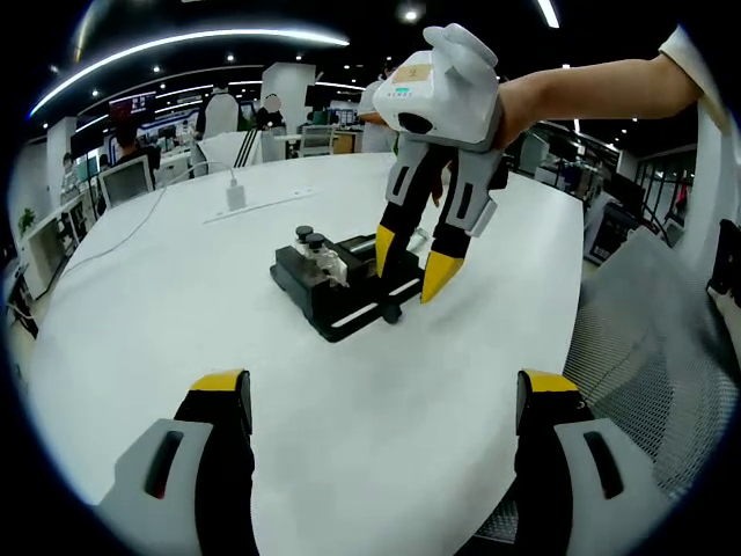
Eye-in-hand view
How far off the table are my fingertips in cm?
5.5

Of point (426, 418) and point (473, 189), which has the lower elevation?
point (426, 418)

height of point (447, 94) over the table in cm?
19.2

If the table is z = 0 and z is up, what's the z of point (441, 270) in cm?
7.0

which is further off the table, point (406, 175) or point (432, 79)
point (432, 79)

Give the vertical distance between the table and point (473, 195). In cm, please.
12.9

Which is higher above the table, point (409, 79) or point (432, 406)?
point (409, 79)

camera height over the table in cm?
16.6

